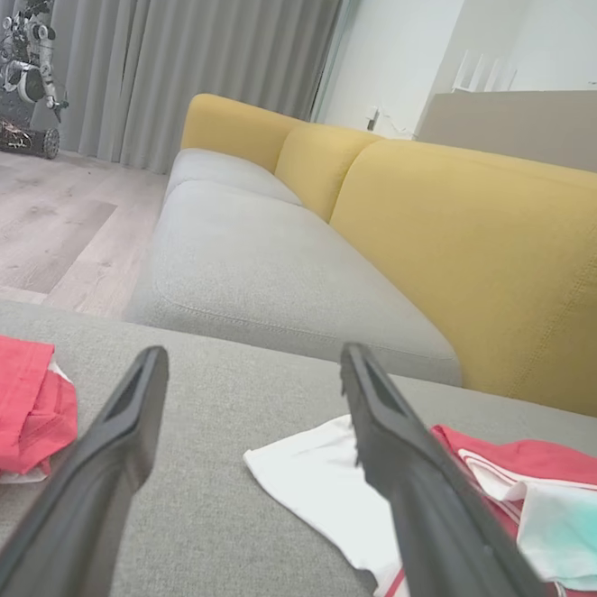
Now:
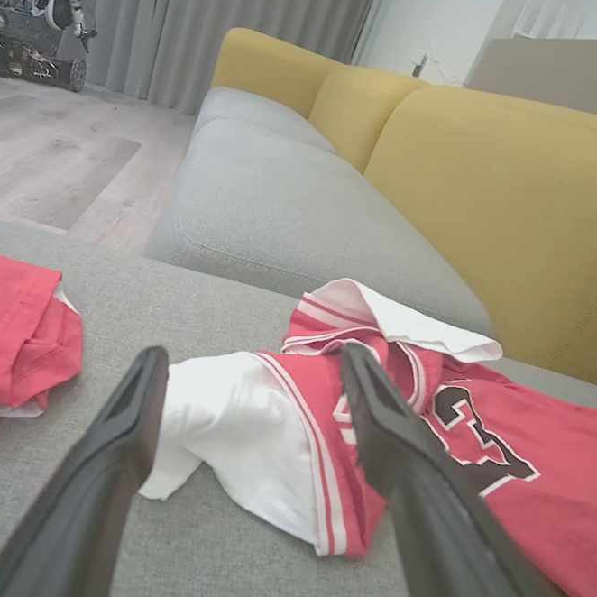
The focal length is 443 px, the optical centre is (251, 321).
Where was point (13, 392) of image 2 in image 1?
[20, 460]
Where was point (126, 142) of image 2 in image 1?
[101, 205]
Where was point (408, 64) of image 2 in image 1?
[363, 119]
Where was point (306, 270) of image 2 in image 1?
[279, 321]
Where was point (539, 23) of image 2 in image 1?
[476, 78]
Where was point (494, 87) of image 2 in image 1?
[441, 139]
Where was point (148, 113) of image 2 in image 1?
[121, 175]
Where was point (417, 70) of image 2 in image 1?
[371, 125]
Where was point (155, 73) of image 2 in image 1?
[126, 137]
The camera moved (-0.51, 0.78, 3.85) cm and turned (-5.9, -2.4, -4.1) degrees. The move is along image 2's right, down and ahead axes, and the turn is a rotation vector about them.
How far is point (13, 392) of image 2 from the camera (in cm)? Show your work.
Match in image 1: (20, 460)
Lens distortion: small
Without the rotation = (20, 460) rotated by (5.9, 2.4, 4.1) degrees = (41, 394)
Disparity in x = 41 - 13 = 28 px
Pixels from centre = 41 - 251 = -210 px
Depth = (focal length · move right - pixels from centre · move ahead) / disparity = (443 · (-0.51) - (-210) · 3.85) / 28 = (-225.93 - (-808.5)) / 28 = 582.57 / 28 = 20.8 cm
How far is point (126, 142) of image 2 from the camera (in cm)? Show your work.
Match in image 1: (101, 205)
Lens distortion: small
Without the rotation = (101, 205) rotated by (5.9, 2.4, 4.1) degrees = (127, 146)
Disparity in y = 146 - 142 = 4 px, too small to triangulate
Estimated depth ≈ 216.6 cm
